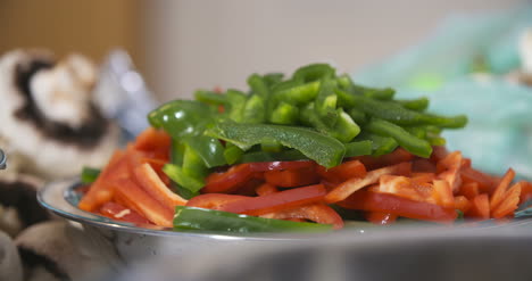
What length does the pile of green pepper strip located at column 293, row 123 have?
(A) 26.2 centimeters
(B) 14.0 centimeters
(B)
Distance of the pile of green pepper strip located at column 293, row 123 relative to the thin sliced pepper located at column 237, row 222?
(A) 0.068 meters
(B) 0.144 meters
(A)
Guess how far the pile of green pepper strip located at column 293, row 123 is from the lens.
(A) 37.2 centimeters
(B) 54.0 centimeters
(A)
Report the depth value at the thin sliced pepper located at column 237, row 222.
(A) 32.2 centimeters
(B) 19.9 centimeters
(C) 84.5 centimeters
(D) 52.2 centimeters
(A)
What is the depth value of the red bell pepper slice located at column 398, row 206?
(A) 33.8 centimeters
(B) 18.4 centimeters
(A)
